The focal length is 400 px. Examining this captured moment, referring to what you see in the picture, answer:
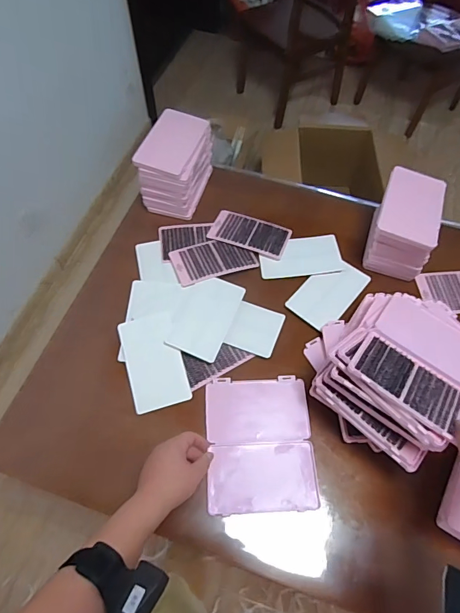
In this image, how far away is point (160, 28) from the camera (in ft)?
7.812

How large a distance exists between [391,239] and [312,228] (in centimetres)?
27.8

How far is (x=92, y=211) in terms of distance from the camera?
79.21 inches

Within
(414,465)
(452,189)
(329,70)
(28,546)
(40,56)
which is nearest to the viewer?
(414,465)

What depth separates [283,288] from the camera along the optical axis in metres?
0.844

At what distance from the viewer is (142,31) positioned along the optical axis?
89.50 inches

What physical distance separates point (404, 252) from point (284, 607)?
1.136 m

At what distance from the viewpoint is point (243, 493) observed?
656 millimetres

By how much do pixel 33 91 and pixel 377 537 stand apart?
1885mm

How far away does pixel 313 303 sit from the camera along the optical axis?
0.819 meters

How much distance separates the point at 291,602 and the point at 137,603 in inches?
41.99

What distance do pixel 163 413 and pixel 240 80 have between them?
2.418 m

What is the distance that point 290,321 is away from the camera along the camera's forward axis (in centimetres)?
80.2

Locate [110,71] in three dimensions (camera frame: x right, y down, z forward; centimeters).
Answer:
(-56.3, -110.3, 187.3)

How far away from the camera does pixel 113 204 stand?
83.19 inches

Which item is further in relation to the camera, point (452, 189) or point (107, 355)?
point (452, 189)

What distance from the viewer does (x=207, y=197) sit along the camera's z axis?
1.013 metres

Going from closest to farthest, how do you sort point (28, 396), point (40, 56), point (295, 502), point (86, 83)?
point (295, 502)
point (28, 396)
point (40, 56)
point (86, 83)

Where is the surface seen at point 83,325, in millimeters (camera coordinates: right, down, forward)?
(-282, 37, 771)

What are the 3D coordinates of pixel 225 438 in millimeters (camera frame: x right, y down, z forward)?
(-7, 230, 697)

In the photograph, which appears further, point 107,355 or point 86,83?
point 86,83

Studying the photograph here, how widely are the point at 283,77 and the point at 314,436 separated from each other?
2.375 metres

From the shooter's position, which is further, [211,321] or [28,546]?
[28,546]
